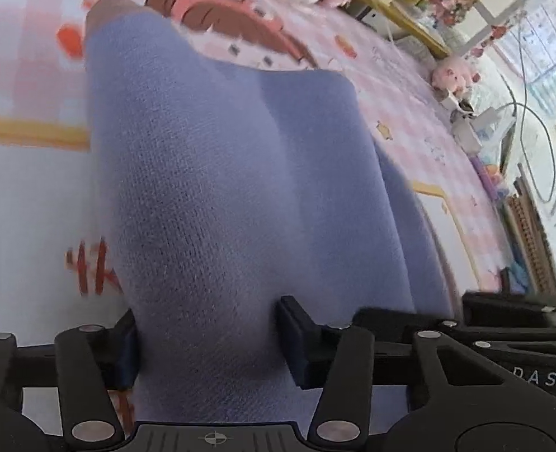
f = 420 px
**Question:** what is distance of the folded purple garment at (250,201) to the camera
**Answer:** 16.1 centimeters from the camera.

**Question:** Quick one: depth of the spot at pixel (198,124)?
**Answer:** Close to 15.3 centimeters.

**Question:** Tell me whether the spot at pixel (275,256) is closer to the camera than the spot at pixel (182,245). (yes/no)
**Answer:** no

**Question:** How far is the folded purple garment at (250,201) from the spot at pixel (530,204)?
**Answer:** Somewhere around 58.7 centimeters.

